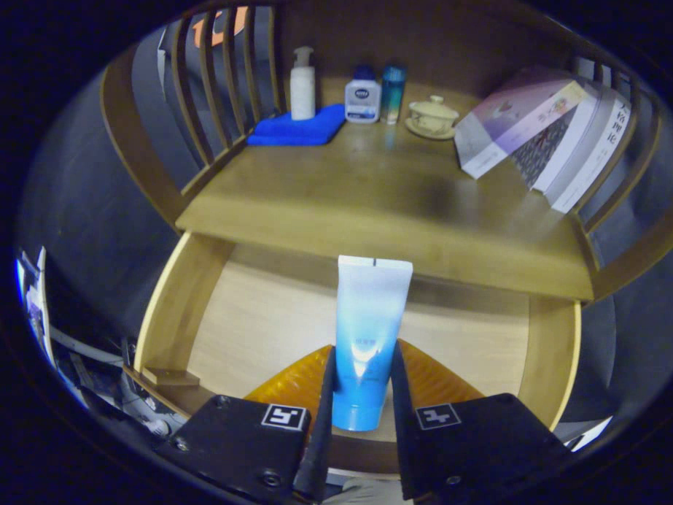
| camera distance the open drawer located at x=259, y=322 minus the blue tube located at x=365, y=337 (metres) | 0.18 |
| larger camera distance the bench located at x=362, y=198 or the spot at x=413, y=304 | spot at x=413, y=304 |
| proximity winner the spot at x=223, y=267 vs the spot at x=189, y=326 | spot at x=189, y=326 |
